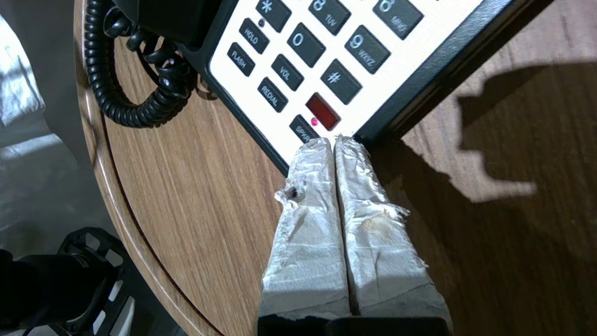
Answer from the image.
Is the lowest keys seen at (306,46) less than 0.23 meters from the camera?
Yes

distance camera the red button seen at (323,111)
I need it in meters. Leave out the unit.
0.139

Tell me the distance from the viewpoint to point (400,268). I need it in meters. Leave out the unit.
0.081

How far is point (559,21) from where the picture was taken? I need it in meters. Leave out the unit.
0.126

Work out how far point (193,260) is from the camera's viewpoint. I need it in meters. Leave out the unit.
0.249

